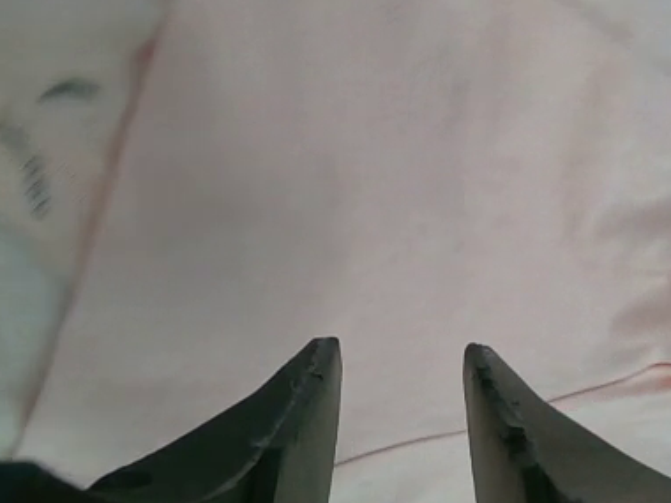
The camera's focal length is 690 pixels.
How far forward is the cloth at <610, 110>, measured from the fingertips along where the gripper points? 10.3 cm.
Is my end effector aligned on the cloth at <610, 110> inside 4.9 cm? (yes/no) No.
